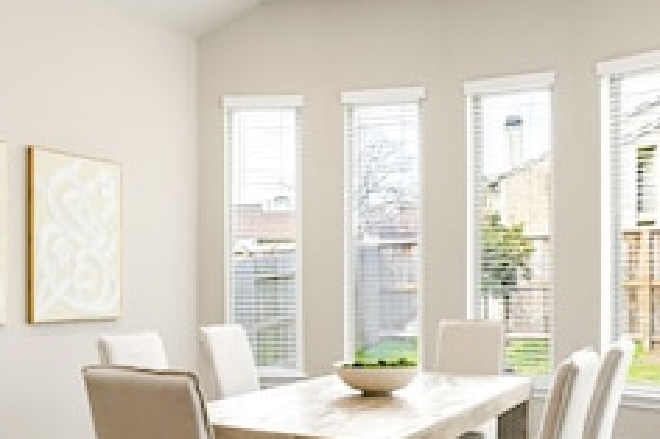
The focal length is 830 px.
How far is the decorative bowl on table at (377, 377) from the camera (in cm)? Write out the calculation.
Edge pixels: (336, 372), (417, 373)
Real span ≈ 31.0 cm
Span in pixels = √((417 − 336)² + (373 − 372)²) = 81 px
Distance = focal length × real span / span in pixels = 830 × 31.0 / 81 = 317.7 cm
